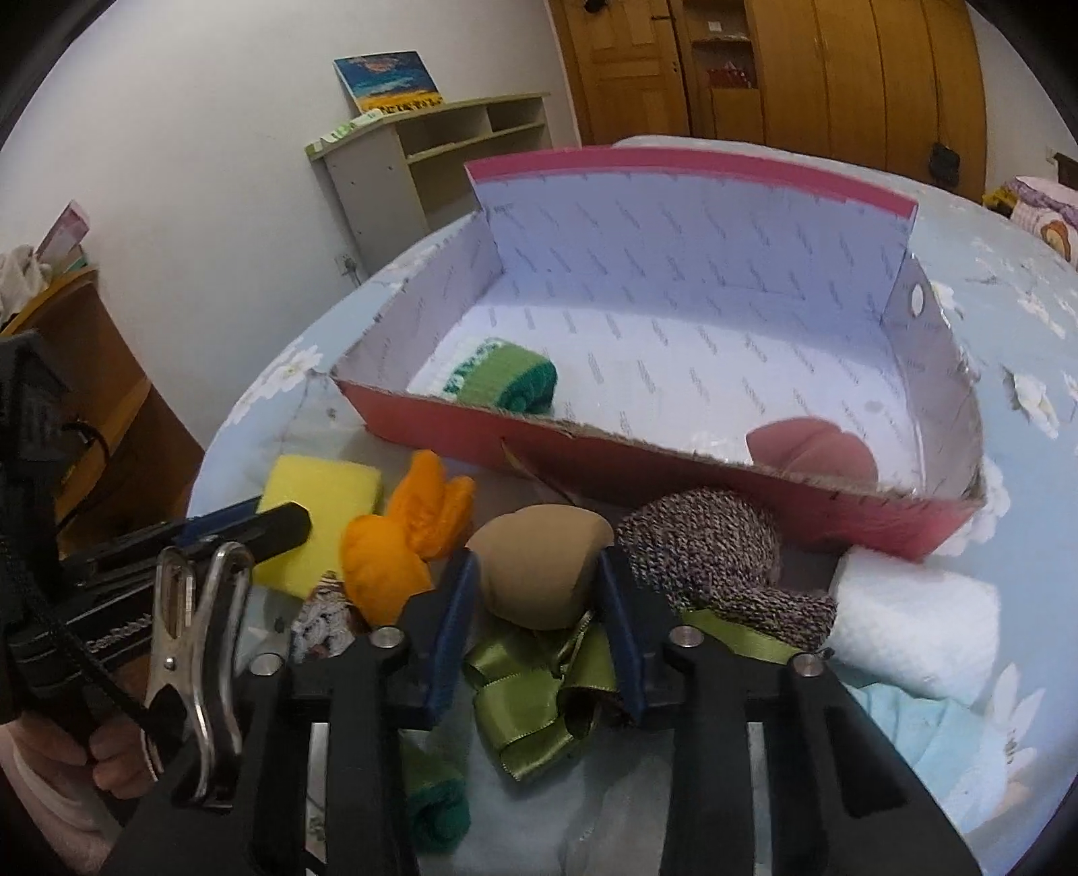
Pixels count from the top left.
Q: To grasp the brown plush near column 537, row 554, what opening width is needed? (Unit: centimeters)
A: Measured across, the brown plush near column 537, row 554 comes to 3.4 centimeters.
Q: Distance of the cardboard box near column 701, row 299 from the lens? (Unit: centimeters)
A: The estimated depth of the cardboard box near column 701, row 299 from the camera is 22.5 centimeters.
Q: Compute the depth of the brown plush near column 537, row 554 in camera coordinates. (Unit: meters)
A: The estimated depth of the brown plush near column 537, row 554 from the camera is 0.106 meters.
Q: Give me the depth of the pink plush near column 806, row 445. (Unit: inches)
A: The pink plush near column 806, row 445 appears at a camera distance of 4.7 inches.
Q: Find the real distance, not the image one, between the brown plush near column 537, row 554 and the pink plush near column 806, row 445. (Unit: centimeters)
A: The pink plush near column 806, row 445 lies at a distance from the brown plush near column 537, row 554 of about 9.5 centimeters.
